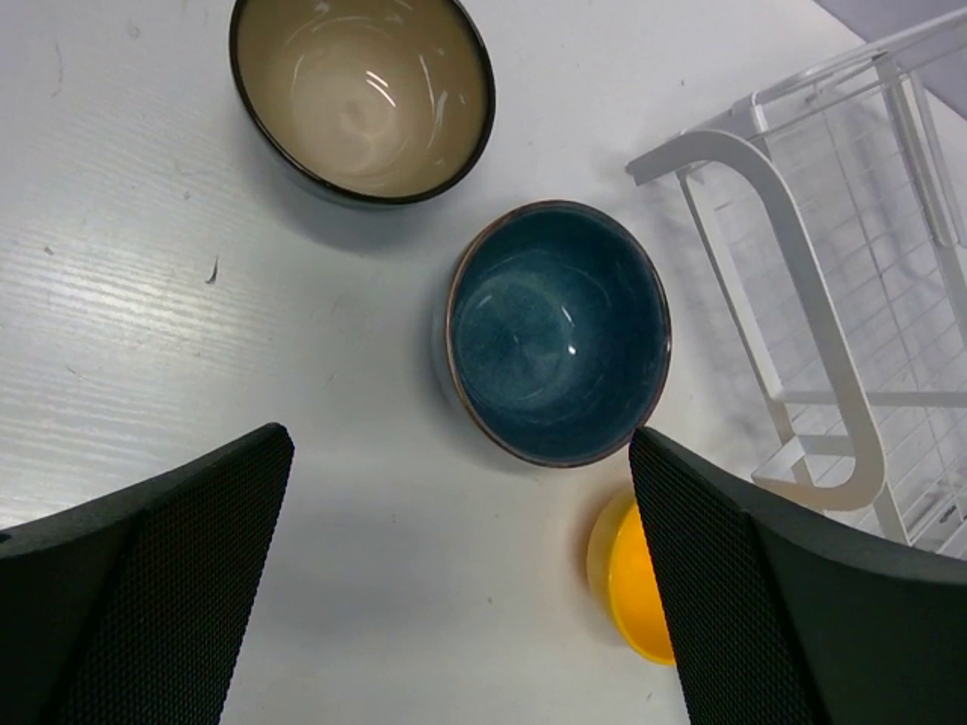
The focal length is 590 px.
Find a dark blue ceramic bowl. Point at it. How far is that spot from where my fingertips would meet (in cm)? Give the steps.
Where the fingertips would meet: pixel (457, 436), depth ≈ 14.9 cm
Dark blue ceramic bowl: pixel (559, 334), depth ≈ 37.5 cm
Ahead = object depth - fingertip depth = 37.5 - 14.9 = 22.6 cm
Right of the fingertips ≈ 5.6 cm
Down from the fingertips ≈ -3.8 cm
Straight-line distance = √(ahead² + right² + down²) = √(22.6² + 5.6² + (-3.8)²) = 23.6 cm
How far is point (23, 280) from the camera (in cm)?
26.2
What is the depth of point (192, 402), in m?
0.290
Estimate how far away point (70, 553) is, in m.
0.072
